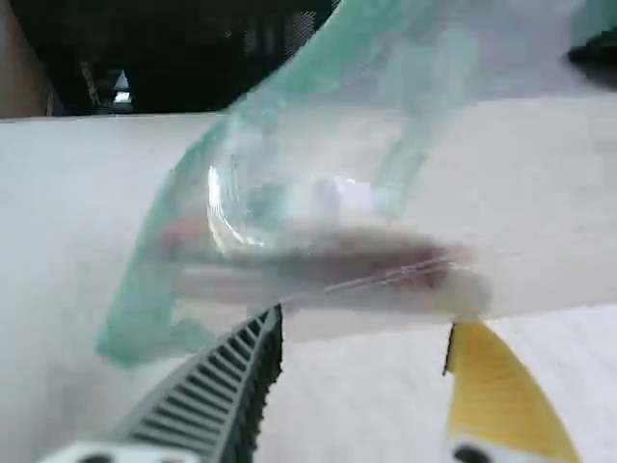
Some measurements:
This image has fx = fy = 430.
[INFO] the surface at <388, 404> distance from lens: 26.7 centimetres
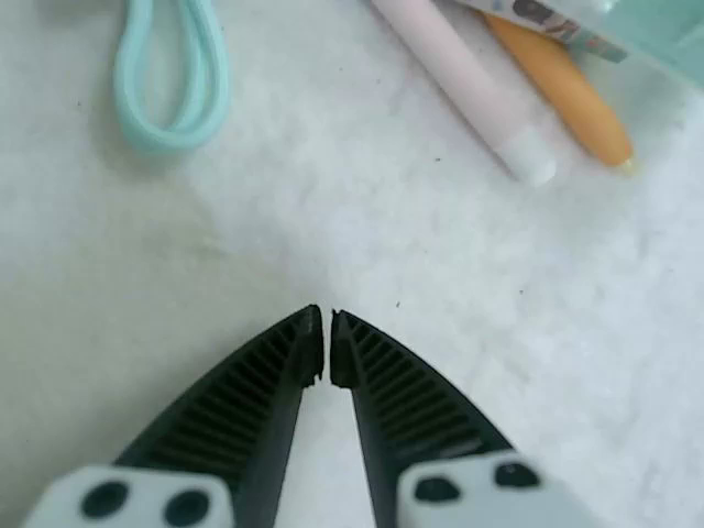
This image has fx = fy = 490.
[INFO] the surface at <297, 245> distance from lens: 15.0 centimetres
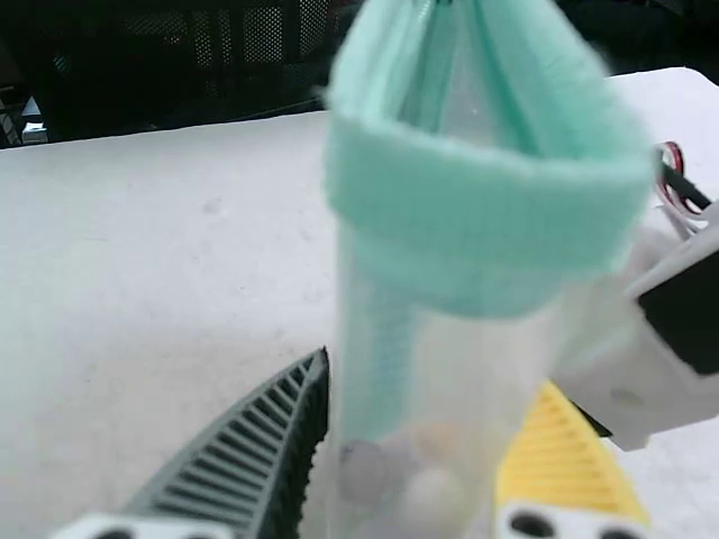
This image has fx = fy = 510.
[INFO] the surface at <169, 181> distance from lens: 39.6 centimetres
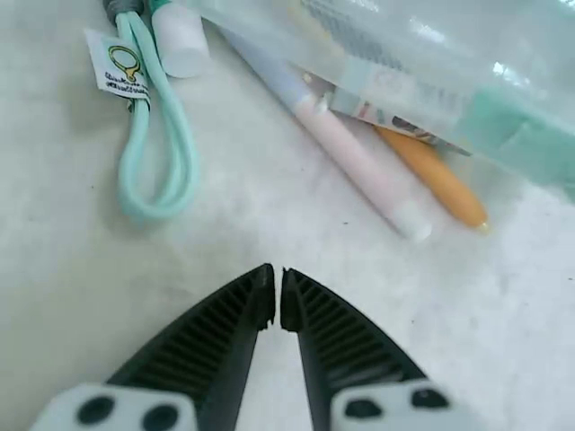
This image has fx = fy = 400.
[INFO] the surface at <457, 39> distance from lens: 18.2 centimetres
